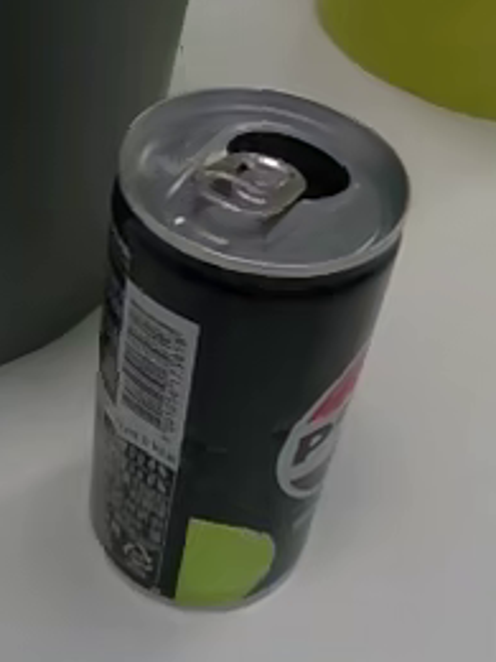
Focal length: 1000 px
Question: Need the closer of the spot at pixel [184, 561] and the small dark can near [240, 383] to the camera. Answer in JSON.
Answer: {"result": "small dark can near [240, 383]"}

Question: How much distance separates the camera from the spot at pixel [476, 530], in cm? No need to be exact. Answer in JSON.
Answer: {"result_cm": 25}

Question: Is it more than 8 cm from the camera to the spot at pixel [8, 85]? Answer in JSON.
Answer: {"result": true}

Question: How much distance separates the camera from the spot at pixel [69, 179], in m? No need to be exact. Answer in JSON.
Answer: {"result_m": 0.23}

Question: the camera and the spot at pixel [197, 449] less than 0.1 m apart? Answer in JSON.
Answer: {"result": false}

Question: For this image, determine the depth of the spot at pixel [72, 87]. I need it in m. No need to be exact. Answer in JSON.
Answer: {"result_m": 0.21}

